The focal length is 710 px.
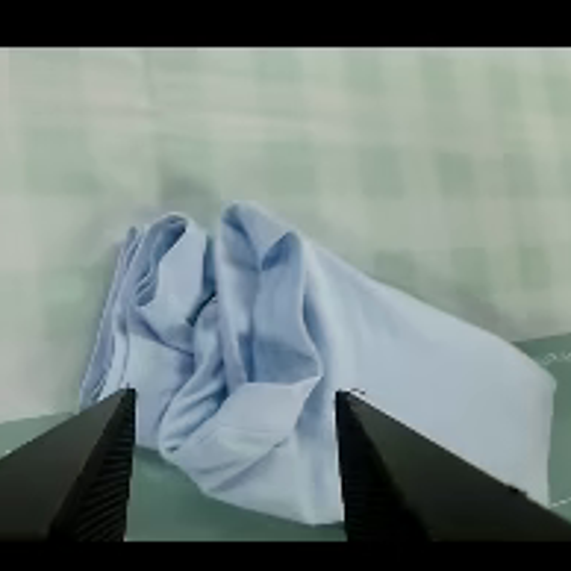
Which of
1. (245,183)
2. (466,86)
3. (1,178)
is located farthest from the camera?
(466,86)

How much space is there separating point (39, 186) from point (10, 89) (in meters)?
0.053

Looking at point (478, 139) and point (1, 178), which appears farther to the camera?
point (478, 139)

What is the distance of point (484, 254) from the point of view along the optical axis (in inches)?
21.85

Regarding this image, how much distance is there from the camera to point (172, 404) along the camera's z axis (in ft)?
1.248

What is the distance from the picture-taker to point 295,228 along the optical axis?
0.457m

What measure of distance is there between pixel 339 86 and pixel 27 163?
0.228 metres

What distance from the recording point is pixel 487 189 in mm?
568

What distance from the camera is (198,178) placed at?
0.421 meters

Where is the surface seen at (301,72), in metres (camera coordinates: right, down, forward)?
(0.011, -0.142, 0.477)

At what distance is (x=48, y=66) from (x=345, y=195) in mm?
208

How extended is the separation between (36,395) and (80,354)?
0.102ft

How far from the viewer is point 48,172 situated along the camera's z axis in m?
0.369

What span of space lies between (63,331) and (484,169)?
36.1 cm

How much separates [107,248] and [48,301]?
44 millimetres

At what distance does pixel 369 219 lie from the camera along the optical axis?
493 mm

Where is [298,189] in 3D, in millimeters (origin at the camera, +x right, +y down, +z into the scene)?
(8, -62, 462)

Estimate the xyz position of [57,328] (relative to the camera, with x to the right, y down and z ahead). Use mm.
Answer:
(-118, 22, 360)

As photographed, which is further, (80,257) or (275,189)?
(275,189)

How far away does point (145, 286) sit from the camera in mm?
385

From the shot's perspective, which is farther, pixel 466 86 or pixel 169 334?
pixel 466 86

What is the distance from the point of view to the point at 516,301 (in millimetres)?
569

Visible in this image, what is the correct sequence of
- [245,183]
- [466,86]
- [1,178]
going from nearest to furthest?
1. [1,178]
2. [245,183]
3. [466,86]
